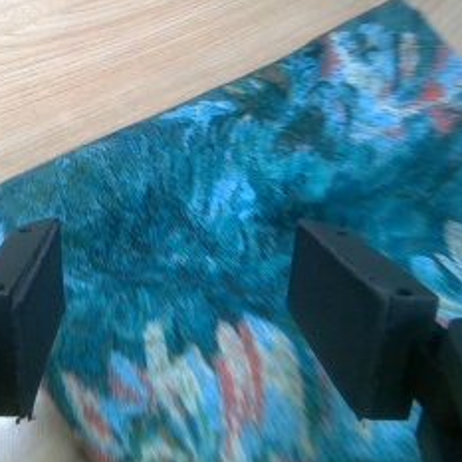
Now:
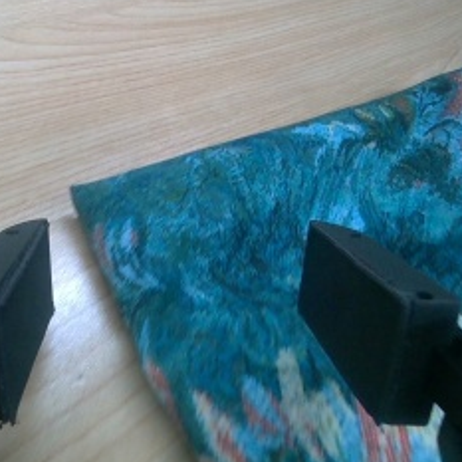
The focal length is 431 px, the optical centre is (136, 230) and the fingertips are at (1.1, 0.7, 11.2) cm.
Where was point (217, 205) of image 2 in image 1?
[84, 198]
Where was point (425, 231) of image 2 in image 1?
[307, 191]
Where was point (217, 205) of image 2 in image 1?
[83, 198]
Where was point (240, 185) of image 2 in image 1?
[107, 176]
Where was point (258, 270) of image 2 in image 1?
[142, 253]
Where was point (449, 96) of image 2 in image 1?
[321, 58]
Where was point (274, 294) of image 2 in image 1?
[158, 273]
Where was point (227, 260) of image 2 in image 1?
[105, 248]
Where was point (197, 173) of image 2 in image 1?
[64, 172]
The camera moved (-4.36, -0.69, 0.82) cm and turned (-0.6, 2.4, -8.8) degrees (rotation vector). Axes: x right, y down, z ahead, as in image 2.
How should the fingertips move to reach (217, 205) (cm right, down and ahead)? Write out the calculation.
Match in image 1: (84, 198)
Lens distortion: small
Corrected for the turn = (84, 198) rotated by (0.6, -2.4, 8.8) degrees = (72, 184)
Disparity in x = 72 - 217 = -145 px
Pixels from centre = 72 - 136 = -64 px
Depth = (focal length * move right - pixels from centre * move ahead) / disparity = (431 * (-4.36) - (-64) * 0.82) / (-145) = (-1879.16 - (-52.48)) / (-145) = -1826.68 / (-145) = 12.6 cm
Right of the camera = (x - centre x) * depth / focal length = (217 - 136) * 12.6 / 431 = 2.4 cm
Down from the camera = (y - centre y) * depth / focal length = (205 - 230) * 12.6 / 431 = -0.7 cm
From the fingertips = (right, down, depth) - fingertips = (2.4, -0.7, 12.6) - (1.1, 0.7, 11.2) = (1.3, -1.4, 1.4) cm
If I closed now, would that point be between the fingertips? no
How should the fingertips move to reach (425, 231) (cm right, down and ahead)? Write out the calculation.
Match in image 1: (307, 191)
Lens distortion: small
Corrected for the turn = (307, 191) rotated by (0.6, -2.4, 8.8) degrees = (291, 212)
Disparity in x = 291 - 425 = -134 px
Pixels from centre = 291 - 136 = 155 px
Depth = (focal length * move right - pixels from centre * move ahead) / disparity = (431 * (-4.36) - 155 * 0.82) / (-134) = (-1879.16 - 127.1) / (-134) = -2006.26 / (-134) = 15.0 cm
Right of the camera = (x - centre x) * depth / focal length = (425 - 136) * 15.0 / 431 = 10.1 cm
Down from the camera = (y - centre y) * depth / focal length = (231 - 230) * 15.0 / 431 = 0.0 cm
From the fingertips = (right, down, depth) - fingertips = (10.1, 0.0, 15.0) - (1.1, 0.7, 11.2) = (9.0, -0.7, 3.8) cm
If I closed now, would that point be between the fingertips? no
